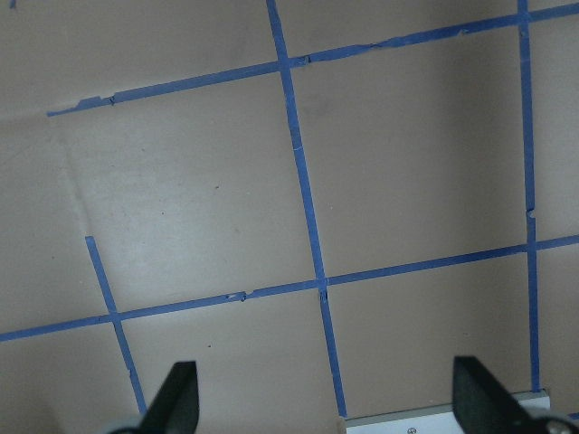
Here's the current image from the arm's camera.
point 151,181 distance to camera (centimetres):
45.2
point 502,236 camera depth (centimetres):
46.7
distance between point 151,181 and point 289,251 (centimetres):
16.9
